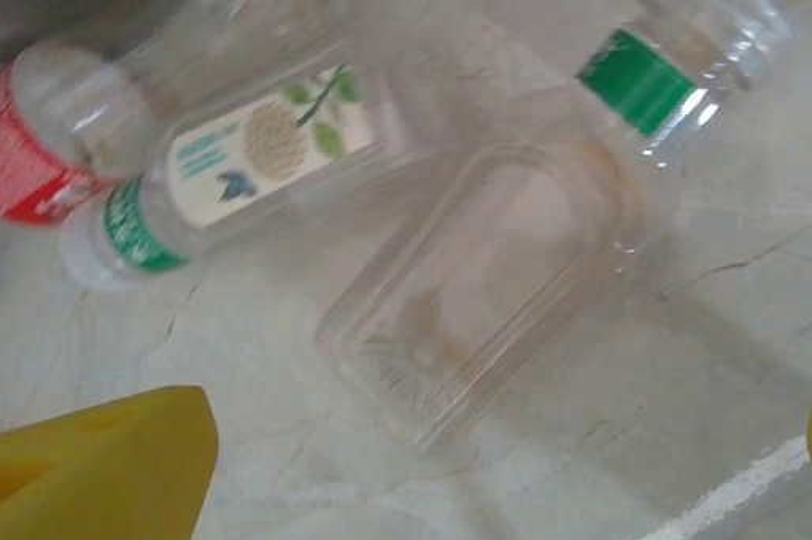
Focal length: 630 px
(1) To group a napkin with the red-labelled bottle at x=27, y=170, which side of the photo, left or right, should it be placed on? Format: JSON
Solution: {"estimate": "left"}
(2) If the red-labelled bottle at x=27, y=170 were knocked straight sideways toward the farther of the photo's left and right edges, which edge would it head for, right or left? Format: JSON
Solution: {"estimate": "right"}
